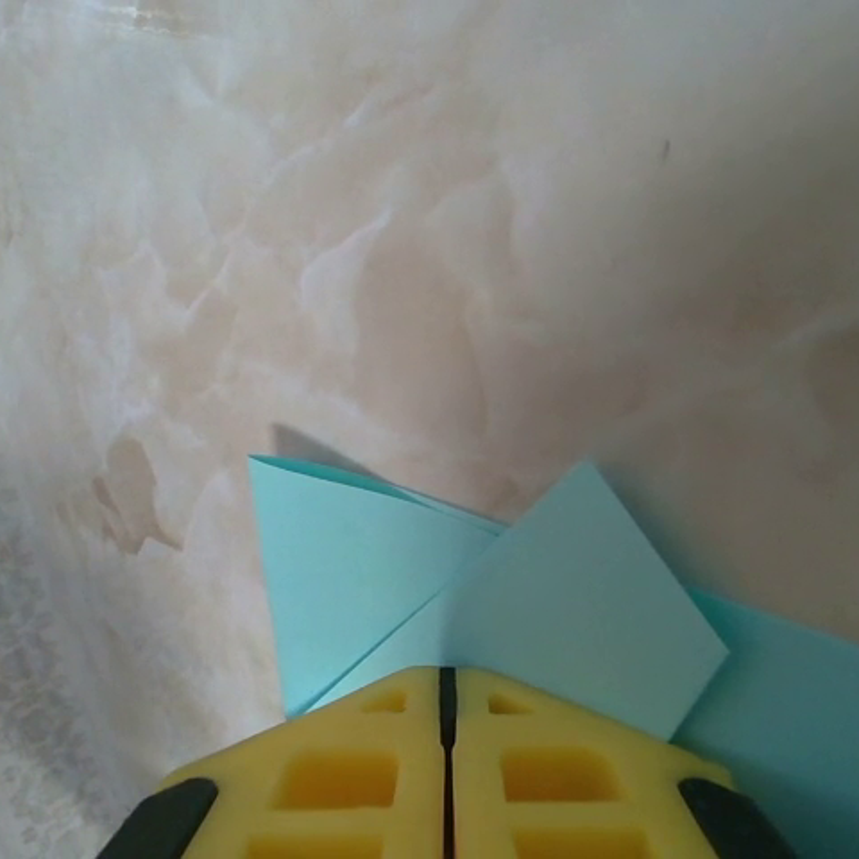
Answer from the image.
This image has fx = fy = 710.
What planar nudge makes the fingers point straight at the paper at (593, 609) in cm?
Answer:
Right 1.5 centimetres, up 2.3 centimetres.
